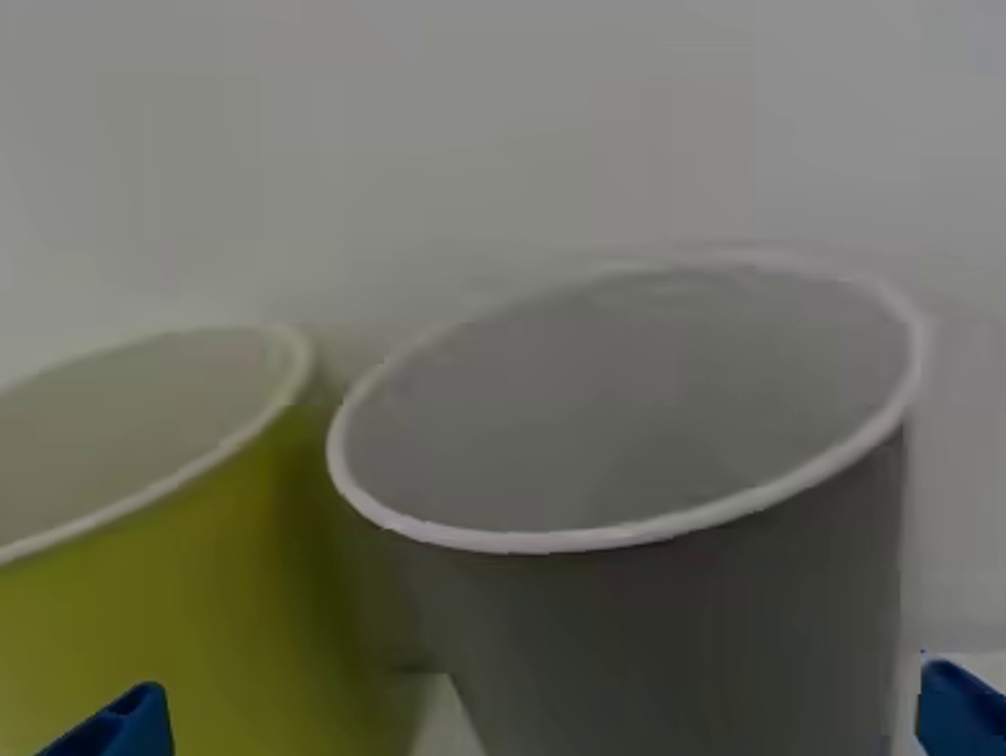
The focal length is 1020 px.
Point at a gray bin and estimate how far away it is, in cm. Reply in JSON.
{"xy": [664, 574], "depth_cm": 27.7}
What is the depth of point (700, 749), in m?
0.324
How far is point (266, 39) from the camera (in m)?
0.416
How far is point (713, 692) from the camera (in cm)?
31.0
